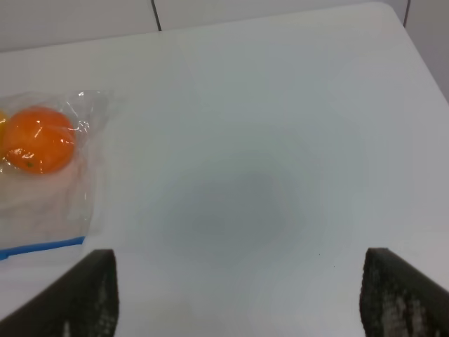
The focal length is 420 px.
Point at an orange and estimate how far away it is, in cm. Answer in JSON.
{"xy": [38, 138], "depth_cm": 46.0}
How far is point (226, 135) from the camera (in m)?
0.506
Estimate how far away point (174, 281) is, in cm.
39.8
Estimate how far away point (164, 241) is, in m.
0.426
